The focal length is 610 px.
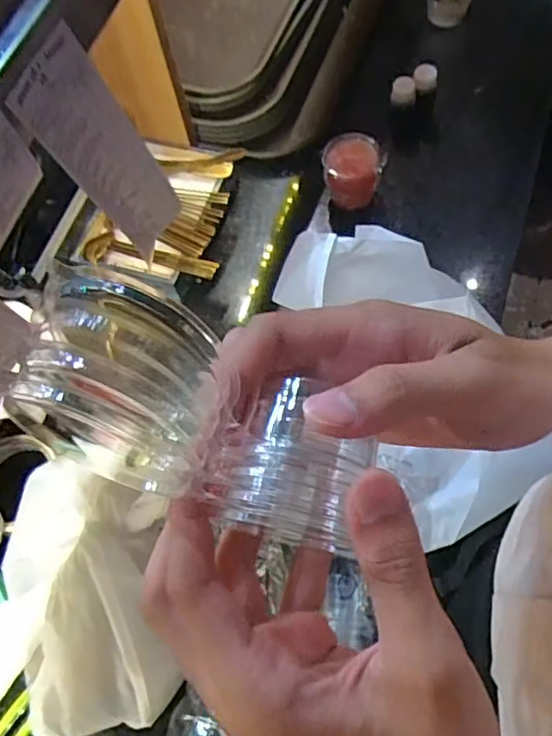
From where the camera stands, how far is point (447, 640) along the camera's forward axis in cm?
17.7

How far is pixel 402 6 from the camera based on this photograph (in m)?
0.795

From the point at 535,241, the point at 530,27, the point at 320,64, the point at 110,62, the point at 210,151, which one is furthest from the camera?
the point at 535,241

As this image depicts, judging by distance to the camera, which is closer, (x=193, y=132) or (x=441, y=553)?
(x=441, y=553)

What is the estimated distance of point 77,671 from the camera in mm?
425

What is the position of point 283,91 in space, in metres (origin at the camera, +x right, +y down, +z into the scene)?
(0.009, -0.300, 0.672)

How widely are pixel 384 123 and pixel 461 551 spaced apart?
45.2 centimetres

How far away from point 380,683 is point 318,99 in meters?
0.638

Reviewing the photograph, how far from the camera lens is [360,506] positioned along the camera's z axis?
18.2cm

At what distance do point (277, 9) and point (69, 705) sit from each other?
71.6 centimetres

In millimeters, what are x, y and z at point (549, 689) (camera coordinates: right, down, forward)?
(123, 144, 265)

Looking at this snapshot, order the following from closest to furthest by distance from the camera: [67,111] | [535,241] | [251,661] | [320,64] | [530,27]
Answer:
1. [251,661]
2. [67,111]
3. [320,64]
4. [530,27]
5. [535,241]

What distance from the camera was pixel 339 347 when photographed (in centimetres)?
21.6

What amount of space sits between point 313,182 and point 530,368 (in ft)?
1.684

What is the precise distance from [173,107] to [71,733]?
1.845 feet

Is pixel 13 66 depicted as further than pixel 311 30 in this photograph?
No

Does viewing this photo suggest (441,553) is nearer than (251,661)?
No

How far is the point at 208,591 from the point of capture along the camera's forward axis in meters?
0.191

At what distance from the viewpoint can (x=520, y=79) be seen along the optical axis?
53.12 inches

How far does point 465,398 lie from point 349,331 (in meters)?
0.047

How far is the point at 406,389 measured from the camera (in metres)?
0.192

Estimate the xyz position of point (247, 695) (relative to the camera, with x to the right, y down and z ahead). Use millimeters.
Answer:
(-8, 97, 177)

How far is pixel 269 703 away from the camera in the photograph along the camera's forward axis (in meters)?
0.175
